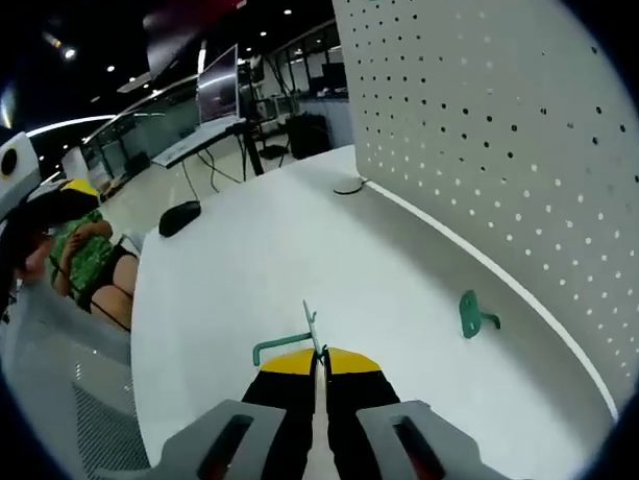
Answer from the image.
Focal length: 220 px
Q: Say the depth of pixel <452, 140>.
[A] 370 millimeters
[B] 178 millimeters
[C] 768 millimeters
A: B
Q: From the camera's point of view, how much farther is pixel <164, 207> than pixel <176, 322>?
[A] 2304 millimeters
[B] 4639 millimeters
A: A
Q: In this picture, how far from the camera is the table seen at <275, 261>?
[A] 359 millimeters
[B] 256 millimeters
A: B
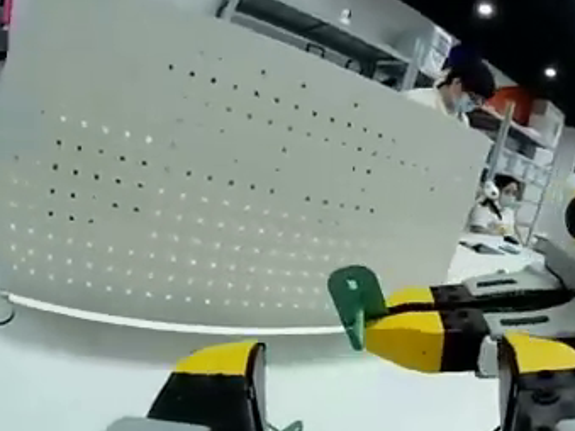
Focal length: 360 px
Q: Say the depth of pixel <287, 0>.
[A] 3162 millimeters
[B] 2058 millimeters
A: B
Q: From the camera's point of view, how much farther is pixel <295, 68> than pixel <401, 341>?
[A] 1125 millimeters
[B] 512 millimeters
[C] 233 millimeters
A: C
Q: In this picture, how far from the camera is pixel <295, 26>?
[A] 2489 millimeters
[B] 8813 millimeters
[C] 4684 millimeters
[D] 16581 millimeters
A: A
